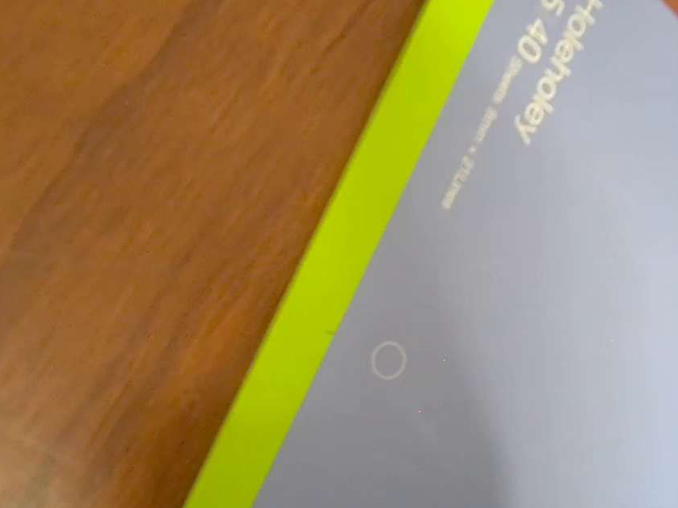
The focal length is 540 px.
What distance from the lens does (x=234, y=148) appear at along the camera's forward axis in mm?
97

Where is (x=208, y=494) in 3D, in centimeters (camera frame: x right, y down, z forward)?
(-2.3, 4.0, 9.5)

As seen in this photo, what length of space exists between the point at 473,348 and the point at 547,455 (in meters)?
0.029

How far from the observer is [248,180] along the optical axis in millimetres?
97

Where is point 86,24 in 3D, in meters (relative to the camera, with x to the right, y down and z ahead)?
(-0.037, -0.032, 0.093)

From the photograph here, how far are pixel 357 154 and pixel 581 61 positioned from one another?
1.91 inches

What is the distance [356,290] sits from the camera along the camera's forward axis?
0.327 ft

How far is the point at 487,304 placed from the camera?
0.340 ft

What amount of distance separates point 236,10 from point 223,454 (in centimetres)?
7.0

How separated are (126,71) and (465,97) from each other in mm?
57

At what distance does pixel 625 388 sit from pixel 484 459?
36 millimetres

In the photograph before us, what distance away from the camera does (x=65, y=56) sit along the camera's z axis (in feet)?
0.303

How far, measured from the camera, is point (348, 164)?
0.328ft

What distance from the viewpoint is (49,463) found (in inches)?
3.61

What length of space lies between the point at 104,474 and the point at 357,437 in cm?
4.3

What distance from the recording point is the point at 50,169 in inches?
3.62

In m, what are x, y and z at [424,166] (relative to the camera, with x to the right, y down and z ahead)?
(0.016, -0.014, 0.102)

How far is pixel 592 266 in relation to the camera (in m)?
0.108
